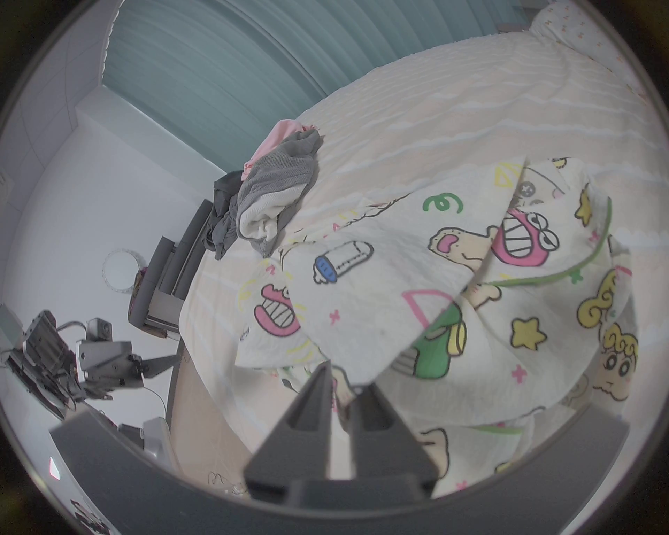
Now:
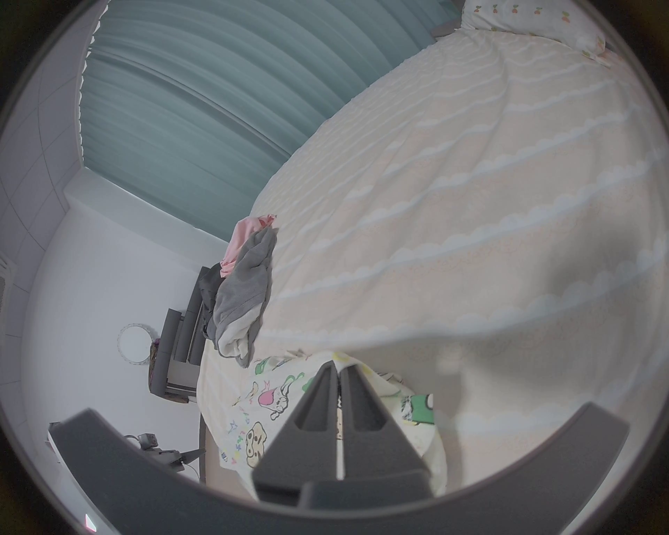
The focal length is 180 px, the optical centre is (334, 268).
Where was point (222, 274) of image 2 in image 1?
[243, 177]
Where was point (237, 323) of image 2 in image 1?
[273, 196]
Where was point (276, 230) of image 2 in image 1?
[322, 136]
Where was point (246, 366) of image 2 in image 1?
[268, 254]
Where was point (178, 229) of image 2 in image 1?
[186, 156]
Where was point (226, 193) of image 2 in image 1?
[247, 124]
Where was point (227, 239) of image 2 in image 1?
hidden
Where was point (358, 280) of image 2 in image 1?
[460, 139]
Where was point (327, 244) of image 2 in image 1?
[409, 124]
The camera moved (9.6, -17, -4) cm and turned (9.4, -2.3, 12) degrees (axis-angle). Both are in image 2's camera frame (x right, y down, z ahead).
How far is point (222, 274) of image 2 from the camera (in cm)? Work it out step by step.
In image 1: (243, 177)
Lens distortion: too large to triangulate
Depth by eye ≈ 61.8 cm
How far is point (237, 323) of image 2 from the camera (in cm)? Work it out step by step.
In image 1: (273, 196)
Lens distortion: too large to triangulate
Depth by eye ≈ 35.0 cm
